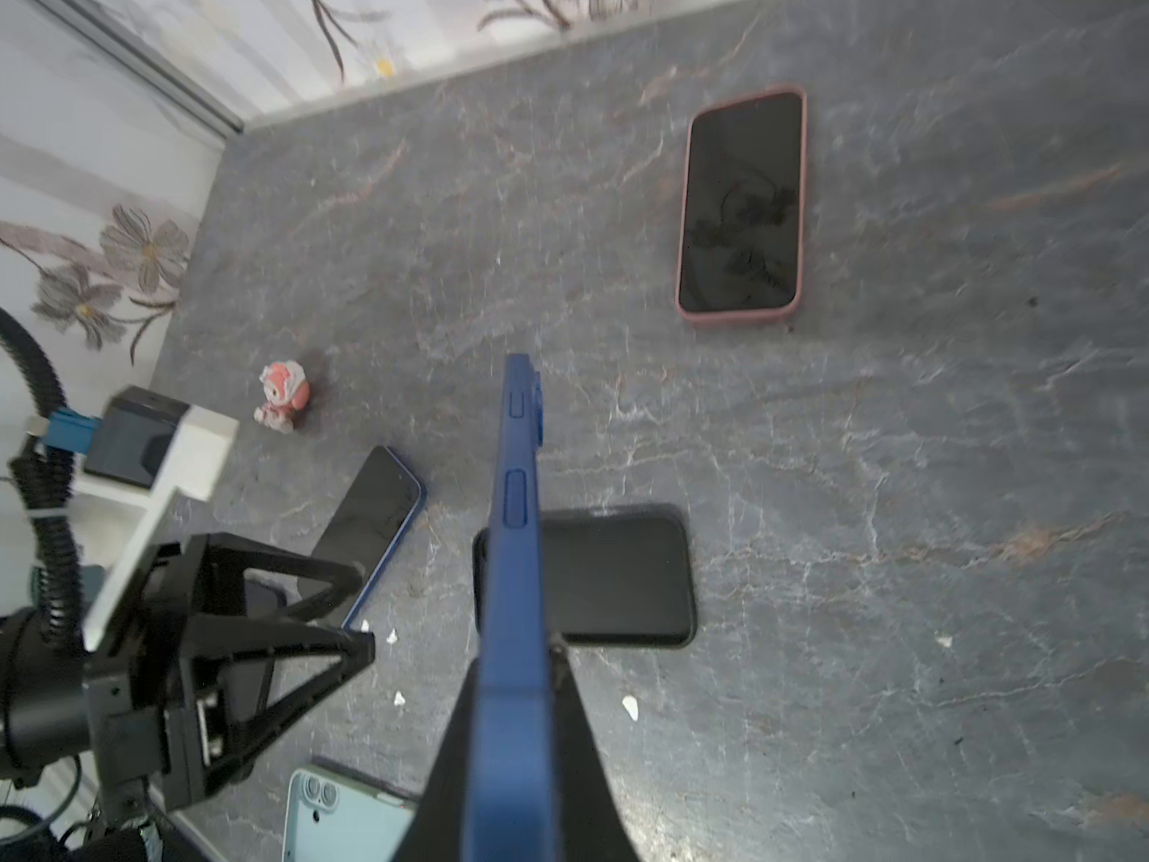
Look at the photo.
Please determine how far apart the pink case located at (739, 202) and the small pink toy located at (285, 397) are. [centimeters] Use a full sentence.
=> The pink case located at (739, 202) and the small pink toy located at (285, 397) are 40.8 cm apart.
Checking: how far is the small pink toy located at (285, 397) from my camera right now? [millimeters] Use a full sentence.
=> The small pink toy located at (285, 397) lies at roughly 468 mm from the camera.
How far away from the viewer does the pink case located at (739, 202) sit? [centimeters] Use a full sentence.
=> From the lens, the pink case located at (739, 202) is about 33.0 cm away.
